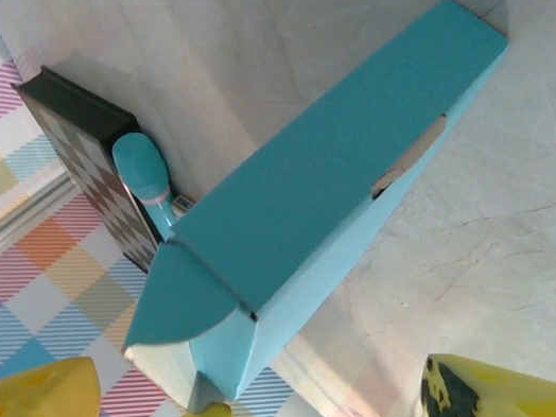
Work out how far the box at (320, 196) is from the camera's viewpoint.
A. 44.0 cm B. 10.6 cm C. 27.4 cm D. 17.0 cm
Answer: B
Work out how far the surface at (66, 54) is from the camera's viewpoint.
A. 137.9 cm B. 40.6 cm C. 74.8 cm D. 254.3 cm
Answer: B
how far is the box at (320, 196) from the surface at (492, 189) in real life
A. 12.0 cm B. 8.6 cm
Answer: A
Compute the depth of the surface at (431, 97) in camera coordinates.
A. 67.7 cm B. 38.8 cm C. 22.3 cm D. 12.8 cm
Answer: D
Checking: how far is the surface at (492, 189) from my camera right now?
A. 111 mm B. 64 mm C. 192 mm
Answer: C
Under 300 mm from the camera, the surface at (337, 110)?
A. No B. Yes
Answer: B
